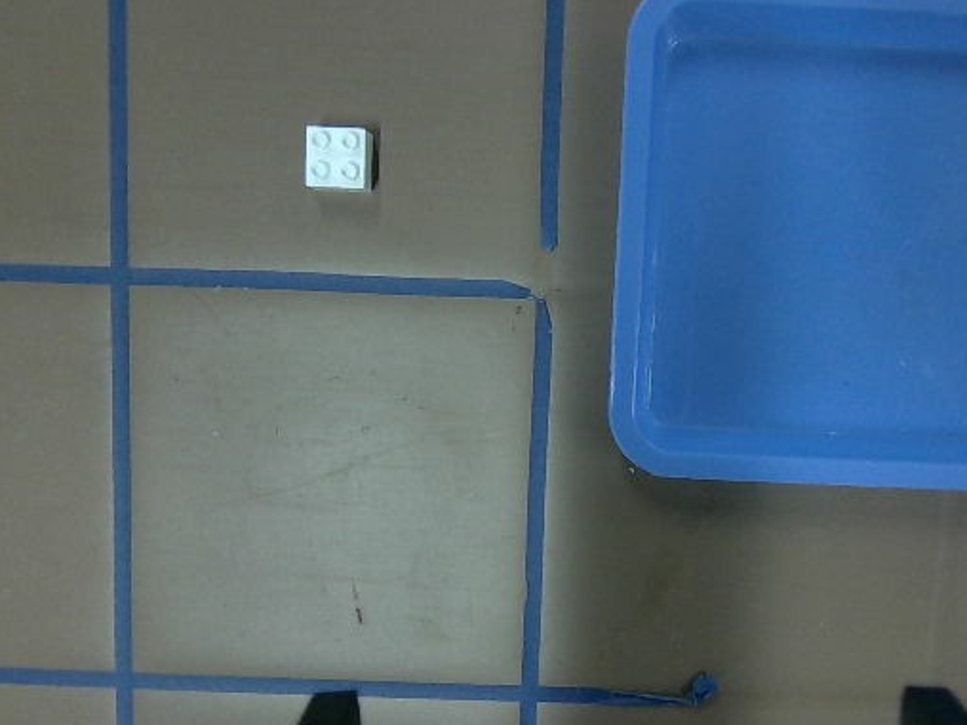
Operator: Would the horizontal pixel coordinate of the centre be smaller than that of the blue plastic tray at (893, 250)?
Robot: yes
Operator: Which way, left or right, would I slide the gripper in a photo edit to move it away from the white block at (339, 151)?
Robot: right
